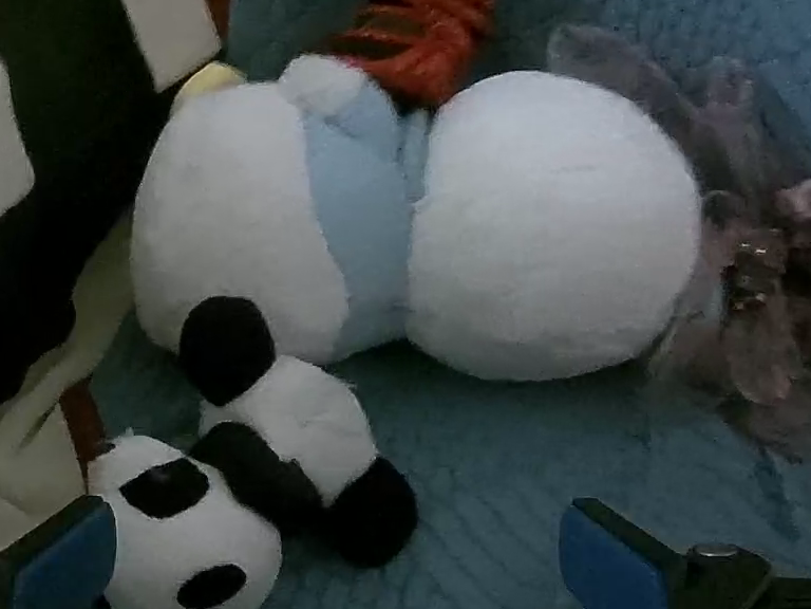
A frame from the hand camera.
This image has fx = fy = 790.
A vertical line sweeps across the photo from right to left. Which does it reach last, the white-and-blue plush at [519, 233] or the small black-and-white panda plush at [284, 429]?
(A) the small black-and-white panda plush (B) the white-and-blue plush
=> A
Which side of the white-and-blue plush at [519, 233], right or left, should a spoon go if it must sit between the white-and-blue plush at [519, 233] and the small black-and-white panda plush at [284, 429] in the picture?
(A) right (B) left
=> B
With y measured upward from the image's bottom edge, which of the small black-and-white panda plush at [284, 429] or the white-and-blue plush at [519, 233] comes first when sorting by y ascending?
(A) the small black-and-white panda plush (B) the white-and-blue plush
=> A
